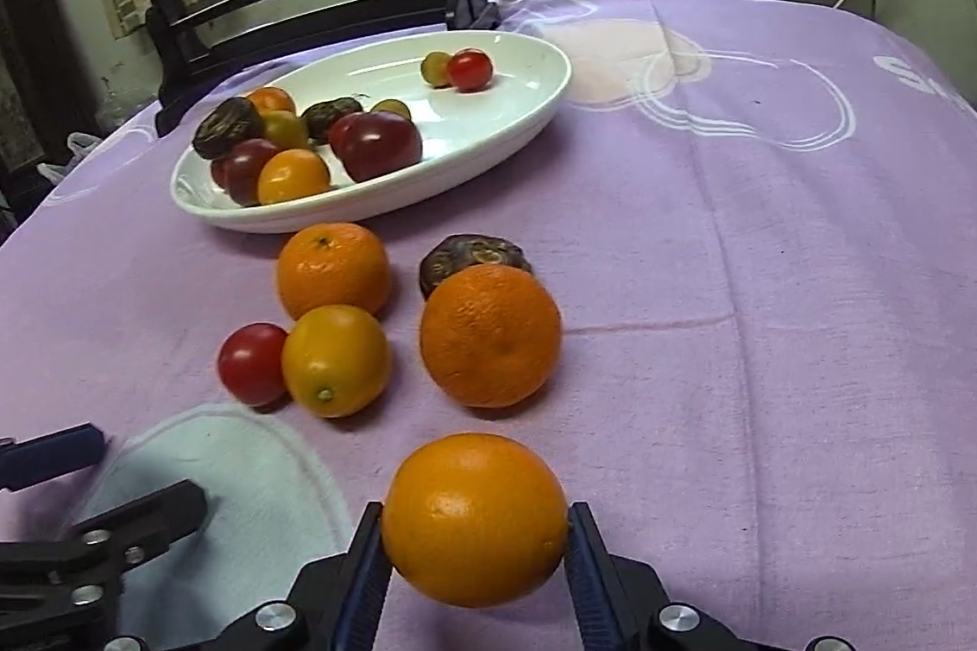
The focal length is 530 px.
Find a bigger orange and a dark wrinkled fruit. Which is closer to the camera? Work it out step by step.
Bigger orange: pixel (474, 521), depth ≈ 9.9 cm
Dark wrinkled fruit: pixel (459, 252), depth ≈ 19.2 cm
Comparison: 9.9 < 19.2
Closer to the camera: bigger orange
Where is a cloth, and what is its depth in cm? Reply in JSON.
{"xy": [853, 388], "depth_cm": 14.5}
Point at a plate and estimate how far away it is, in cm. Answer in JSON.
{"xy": [459, 116], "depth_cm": 30.2}
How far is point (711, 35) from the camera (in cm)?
32.6
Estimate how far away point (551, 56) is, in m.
0.291
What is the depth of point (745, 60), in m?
0.295
